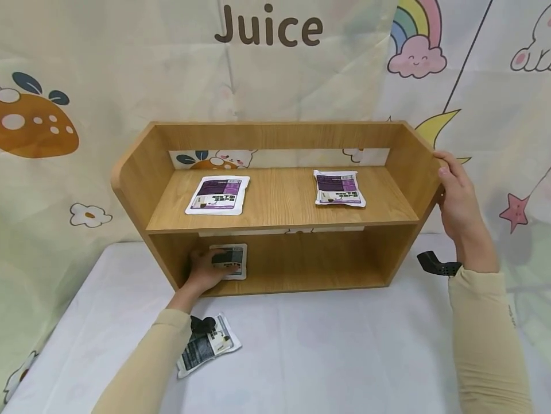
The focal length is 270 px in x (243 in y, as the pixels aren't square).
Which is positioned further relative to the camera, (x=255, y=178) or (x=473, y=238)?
(x=255, y=178)

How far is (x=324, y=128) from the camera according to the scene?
0.53 meters

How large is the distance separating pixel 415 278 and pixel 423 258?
0.29 m

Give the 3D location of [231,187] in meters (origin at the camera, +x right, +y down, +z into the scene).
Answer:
(-0.084, -0.043, 0.531)

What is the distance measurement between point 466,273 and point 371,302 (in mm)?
285

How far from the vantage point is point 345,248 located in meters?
0.72

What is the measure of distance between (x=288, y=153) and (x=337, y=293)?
1.261 feet

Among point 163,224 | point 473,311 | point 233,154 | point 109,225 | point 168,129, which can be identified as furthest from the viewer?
point 109,225

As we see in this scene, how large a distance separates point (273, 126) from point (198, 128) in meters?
0.14

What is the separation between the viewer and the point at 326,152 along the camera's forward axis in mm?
587

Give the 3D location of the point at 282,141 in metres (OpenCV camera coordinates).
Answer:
(0.015, -0.148, 0.542)

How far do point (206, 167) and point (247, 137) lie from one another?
130 millimetres

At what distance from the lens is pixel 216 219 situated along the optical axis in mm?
484

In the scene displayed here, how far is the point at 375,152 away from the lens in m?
0.60

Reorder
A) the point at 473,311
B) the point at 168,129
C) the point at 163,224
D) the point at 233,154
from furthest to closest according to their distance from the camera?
1. the point at 233,154
2. the point at 168,129
3. the point at 163,224
4. the point at 473,311

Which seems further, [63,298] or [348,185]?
[63,298]

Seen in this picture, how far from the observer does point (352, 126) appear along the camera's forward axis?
1.725 ft

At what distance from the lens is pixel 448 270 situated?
0.38 metres

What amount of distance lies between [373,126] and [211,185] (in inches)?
13.86

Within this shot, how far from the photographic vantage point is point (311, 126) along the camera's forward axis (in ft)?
1.71

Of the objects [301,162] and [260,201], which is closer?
[260,201]

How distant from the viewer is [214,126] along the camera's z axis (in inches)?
20.96

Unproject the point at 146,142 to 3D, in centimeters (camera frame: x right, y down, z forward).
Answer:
(-21.9, -12.3, 47.7)
